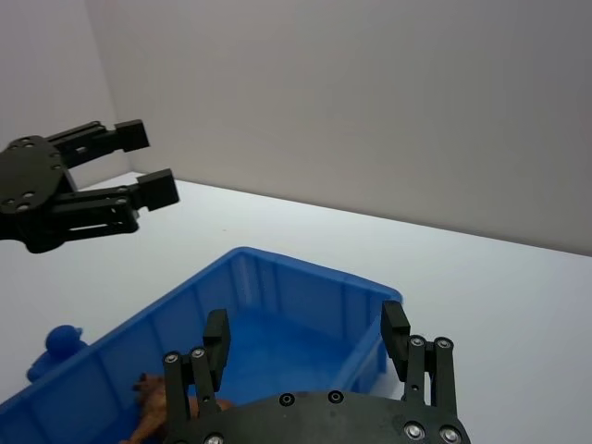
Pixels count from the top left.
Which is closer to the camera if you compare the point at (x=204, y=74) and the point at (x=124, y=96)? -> The point at (x=204, y=74)
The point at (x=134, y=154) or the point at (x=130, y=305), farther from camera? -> The point at (x=134, y=154)
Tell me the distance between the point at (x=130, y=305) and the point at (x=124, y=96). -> 21.3 inches
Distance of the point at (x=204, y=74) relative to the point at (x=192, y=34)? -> 2.5 inches
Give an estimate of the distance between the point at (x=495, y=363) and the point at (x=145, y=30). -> 29.0 inches
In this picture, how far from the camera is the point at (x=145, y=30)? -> 26.0 inches
